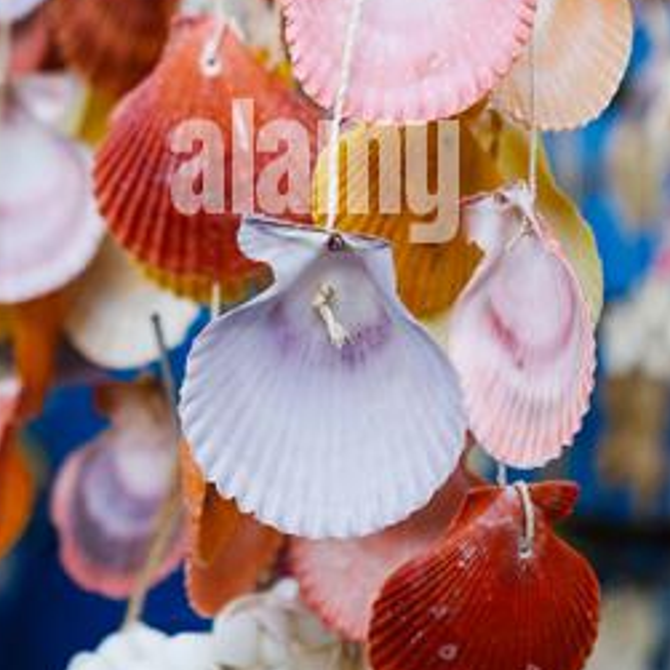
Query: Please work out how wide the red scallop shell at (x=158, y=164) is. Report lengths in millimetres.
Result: approx. 57 mm
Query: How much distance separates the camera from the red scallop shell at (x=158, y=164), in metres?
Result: approx. 0.632 m
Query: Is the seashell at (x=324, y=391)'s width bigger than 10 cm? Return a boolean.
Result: false
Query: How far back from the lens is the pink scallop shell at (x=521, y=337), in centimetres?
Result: approx. 56.7 cm
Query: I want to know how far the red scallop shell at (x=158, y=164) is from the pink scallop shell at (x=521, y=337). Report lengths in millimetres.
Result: approx. 107 mm
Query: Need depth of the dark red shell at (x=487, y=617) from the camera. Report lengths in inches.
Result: approx. 22.6 in
